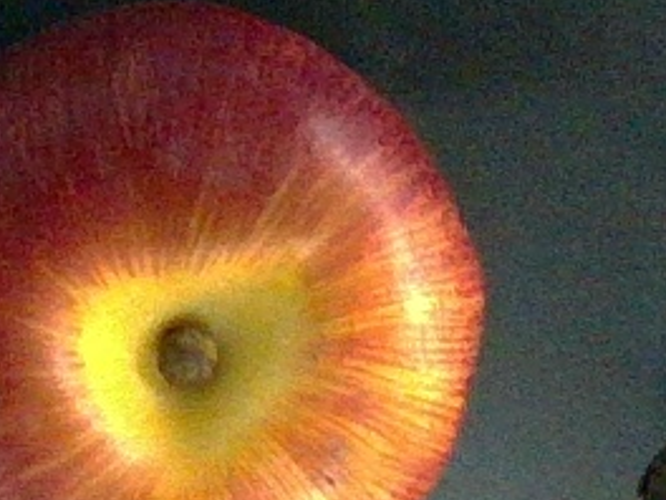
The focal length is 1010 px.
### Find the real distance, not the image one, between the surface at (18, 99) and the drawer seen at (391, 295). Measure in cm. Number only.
can't see any drawer

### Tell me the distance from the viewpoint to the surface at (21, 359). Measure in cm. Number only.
9.3

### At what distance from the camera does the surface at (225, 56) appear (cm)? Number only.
9.9

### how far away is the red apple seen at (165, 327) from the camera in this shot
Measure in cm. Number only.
9.8

